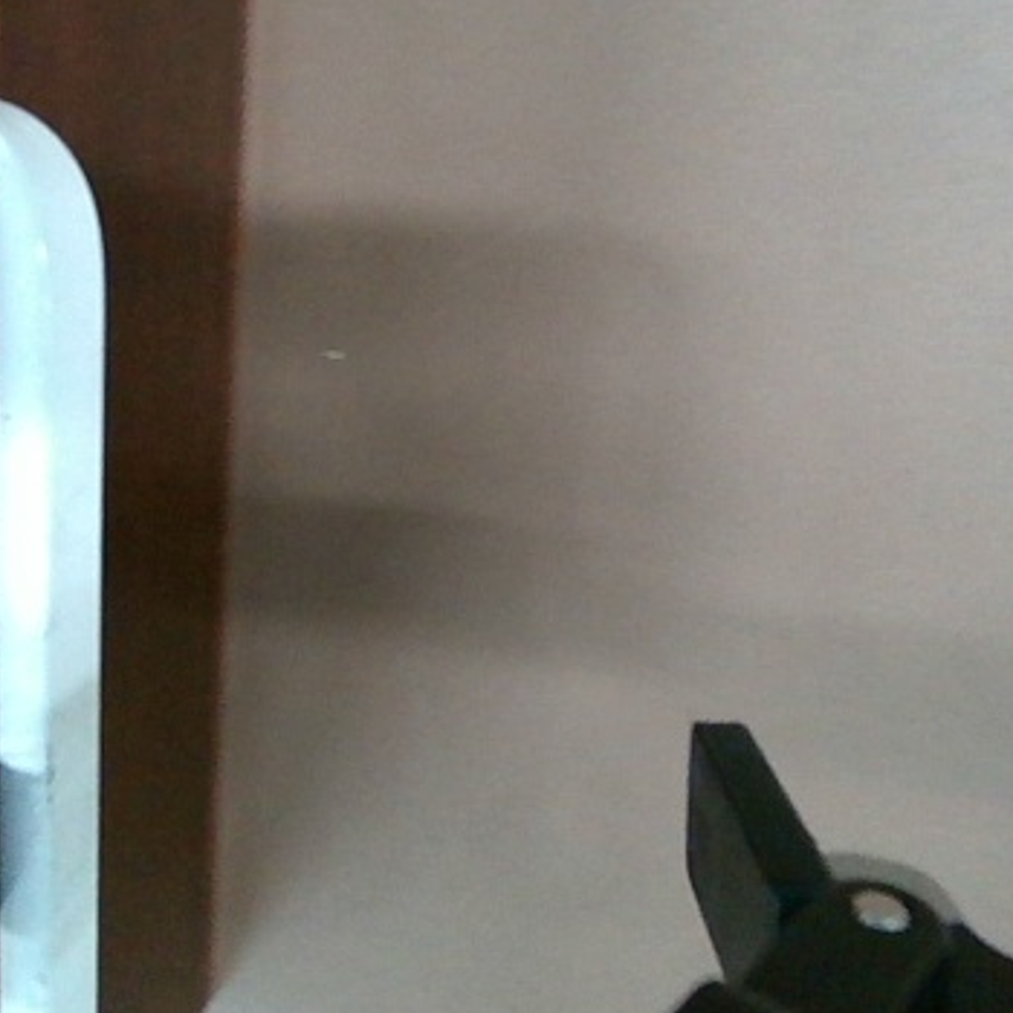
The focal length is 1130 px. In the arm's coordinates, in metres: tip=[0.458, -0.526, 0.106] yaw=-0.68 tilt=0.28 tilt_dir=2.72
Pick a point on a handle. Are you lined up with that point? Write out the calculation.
Handle: pixel (18, 172)
Going straight down, the gripper lands at: (514, 534)
Gap right in the picture ≈ -0.024 m
Gap up in the picture ≈ 0.089 m
Picture right, in the arm's axes = (cos(yaw), sin(yaw)) = (cos(-0.68), sin(-0.68)) = (0.778, -0.629)
Picture up, in the arm's axes = (-sin(yaw), cos(yaw)) = (0.629, 0.778)
Move = gap right × picture right + gap up × picture up = -0.024 × (0.778, -0.629) + 0.089 × (0.629, 0.778) = (0.037, 0.084) m
New position = tip + move = (0.458, -0.526) + (0.037, 0.084) = (0.495, -0.442) m
Distance to move = √(0.037² + 0.084²) = 0.092 m
Lined up (within 0.02 m)? 0.092 ≥ 0.02, so no
